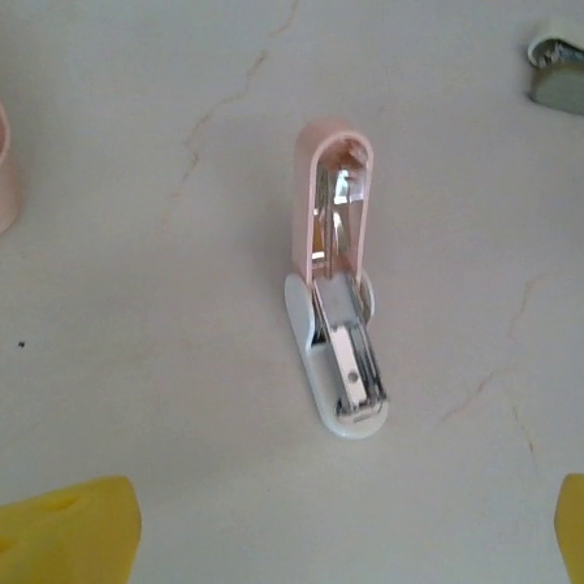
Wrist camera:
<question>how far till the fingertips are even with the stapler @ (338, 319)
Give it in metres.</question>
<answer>0.099</answer>
